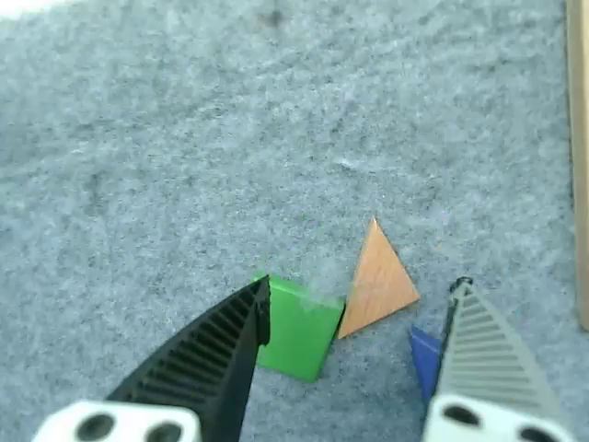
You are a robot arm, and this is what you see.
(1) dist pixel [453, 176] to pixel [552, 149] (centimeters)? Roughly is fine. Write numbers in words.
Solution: Three centimetres
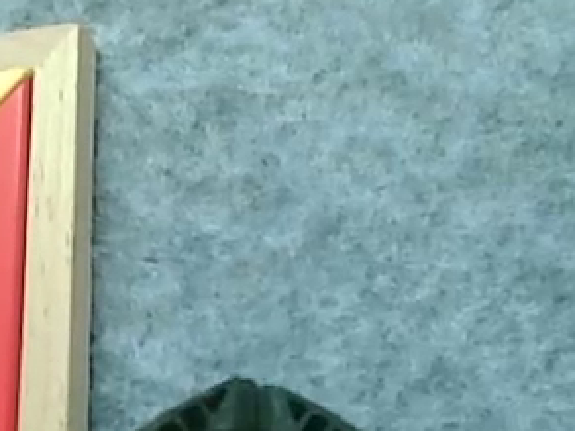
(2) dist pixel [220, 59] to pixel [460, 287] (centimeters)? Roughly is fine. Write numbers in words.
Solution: Seven centimetres
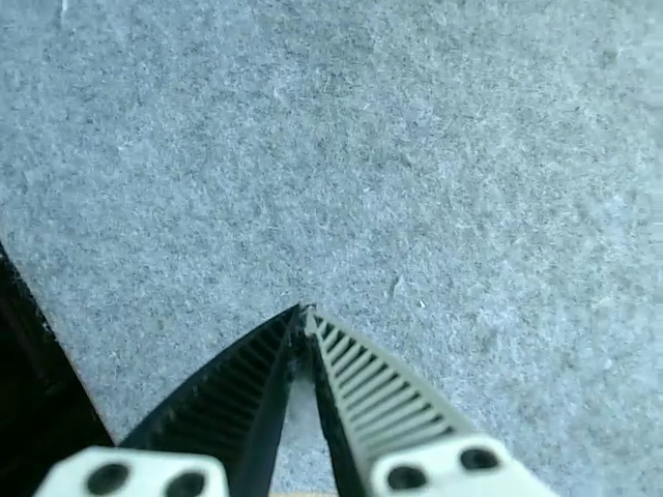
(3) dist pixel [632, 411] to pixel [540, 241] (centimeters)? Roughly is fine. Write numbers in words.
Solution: Nine centimetres
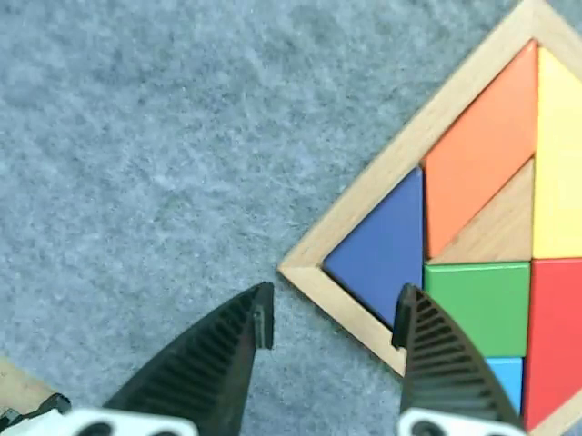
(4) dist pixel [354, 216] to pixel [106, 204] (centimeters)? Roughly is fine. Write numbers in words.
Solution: Nine centimetres
